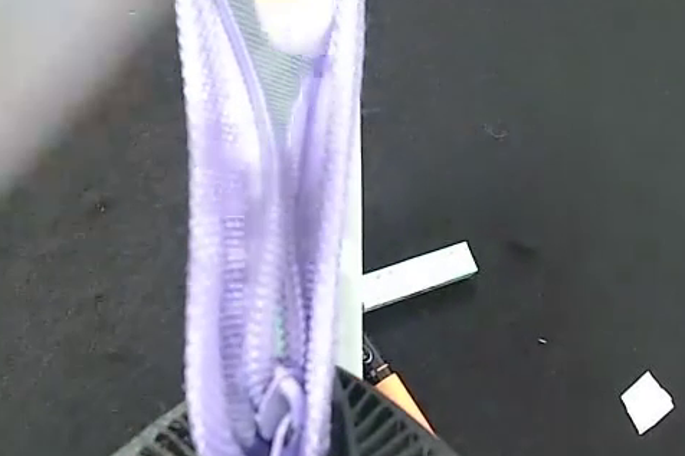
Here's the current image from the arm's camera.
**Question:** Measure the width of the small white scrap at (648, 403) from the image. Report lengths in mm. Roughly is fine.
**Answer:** Around 23 mm across.

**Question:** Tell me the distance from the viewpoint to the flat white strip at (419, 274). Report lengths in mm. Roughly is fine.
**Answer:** About 310 mm.

